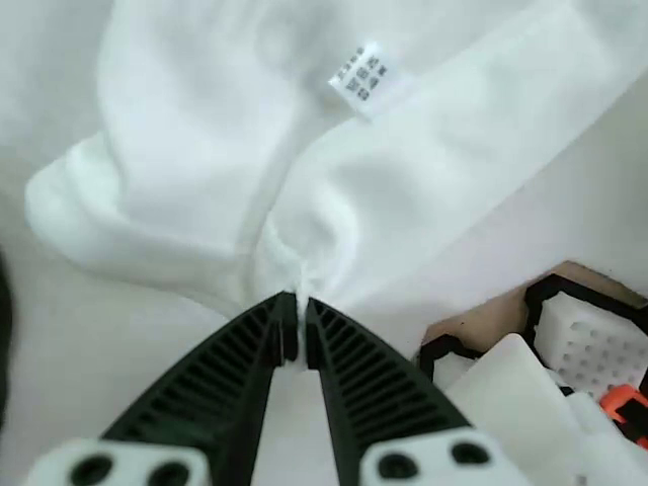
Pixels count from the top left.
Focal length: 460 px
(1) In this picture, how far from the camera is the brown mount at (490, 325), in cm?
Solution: approx. 21.6 centimetres
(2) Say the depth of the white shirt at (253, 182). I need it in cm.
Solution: approx. 15.7 centimetres
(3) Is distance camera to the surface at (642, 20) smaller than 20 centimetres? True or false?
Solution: true
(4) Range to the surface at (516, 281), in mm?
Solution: approx. 201 millimetres
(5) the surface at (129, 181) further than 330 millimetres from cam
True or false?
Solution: false
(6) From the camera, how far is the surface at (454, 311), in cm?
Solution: approx. 20.4 centimetres
